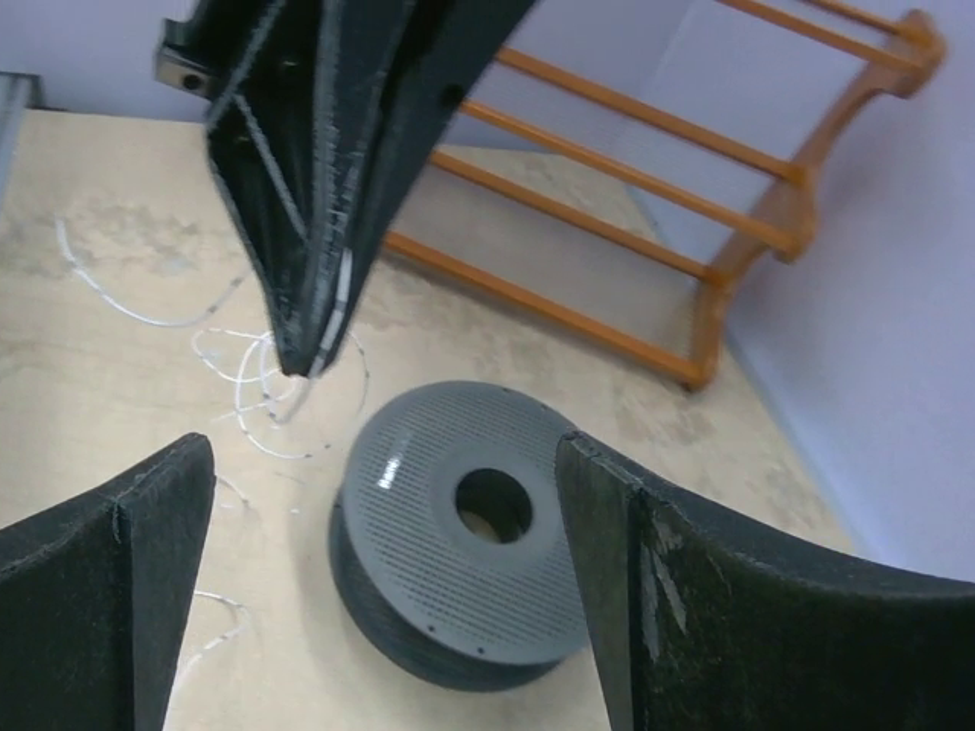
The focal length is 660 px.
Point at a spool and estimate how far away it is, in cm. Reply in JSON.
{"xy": [448, 541], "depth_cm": 40.3}
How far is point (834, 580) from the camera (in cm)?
6.5
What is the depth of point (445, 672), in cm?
39.6
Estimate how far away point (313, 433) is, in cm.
51.2
